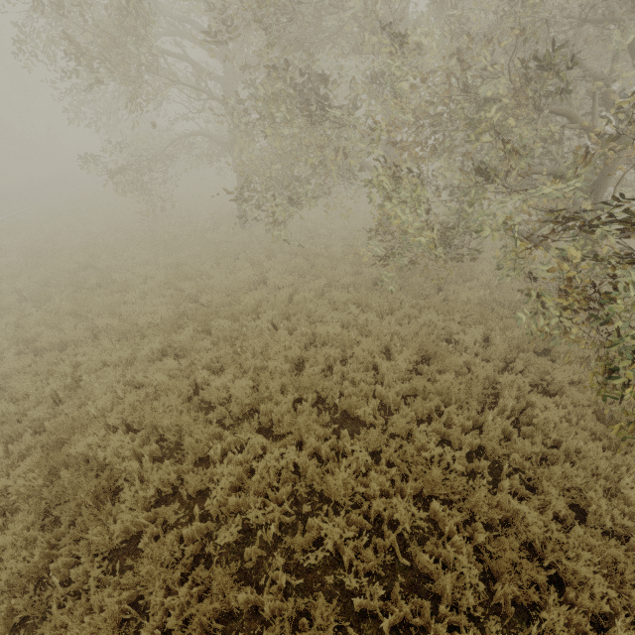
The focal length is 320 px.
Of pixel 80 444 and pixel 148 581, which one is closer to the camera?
pixel 148 581

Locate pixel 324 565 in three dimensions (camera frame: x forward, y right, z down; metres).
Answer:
(4.43, 0.10, 3.45)

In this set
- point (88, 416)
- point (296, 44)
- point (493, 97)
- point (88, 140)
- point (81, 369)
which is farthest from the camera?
point (88, 140)

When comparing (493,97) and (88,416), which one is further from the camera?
(88,416)

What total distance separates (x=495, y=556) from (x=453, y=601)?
77cm

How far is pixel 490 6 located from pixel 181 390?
880 cm

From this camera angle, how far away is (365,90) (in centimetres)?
786

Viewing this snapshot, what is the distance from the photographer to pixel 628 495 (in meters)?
4.75

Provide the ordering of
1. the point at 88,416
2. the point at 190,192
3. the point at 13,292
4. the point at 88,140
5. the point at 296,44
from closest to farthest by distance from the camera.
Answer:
the point at 88,416
the point at 296,44
the point at 13,292
the point at 190,192
the point at 88,140

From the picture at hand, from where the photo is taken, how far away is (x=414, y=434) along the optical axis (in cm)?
582

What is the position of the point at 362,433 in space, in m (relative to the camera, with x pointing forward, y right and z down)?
(5.93, 0.84, 2.16)

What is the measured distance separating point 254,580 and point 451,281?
9393mm

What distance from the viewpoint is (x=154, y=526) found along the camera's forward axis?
4742 mm

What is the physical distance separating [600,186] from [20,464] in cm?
1250

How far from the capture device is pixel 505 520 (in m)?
4.82

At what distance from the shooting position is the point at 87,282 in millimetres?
10891

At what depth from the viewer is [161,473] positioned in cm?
513

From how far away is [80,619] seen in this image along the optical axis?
3.87m

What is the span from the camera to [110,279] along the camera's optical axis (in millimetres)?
11109

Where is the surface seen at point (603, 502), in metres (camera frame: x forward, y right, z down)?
(4.36, 3.93, 2.54)

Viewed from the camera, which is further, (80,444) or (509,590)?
(80,444)

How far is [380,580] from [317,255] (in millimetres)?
10157
